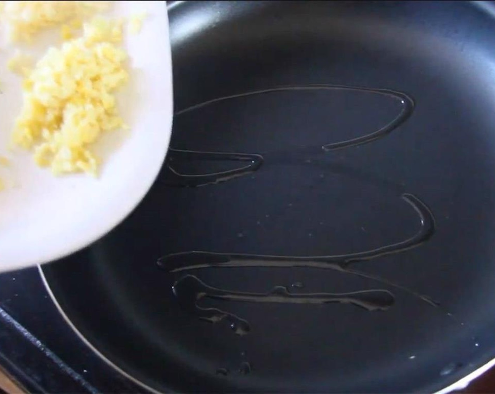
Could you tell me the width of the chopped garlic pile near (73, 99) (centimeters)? 4cm
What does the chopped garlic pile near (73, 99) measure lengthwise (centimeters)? 6cm
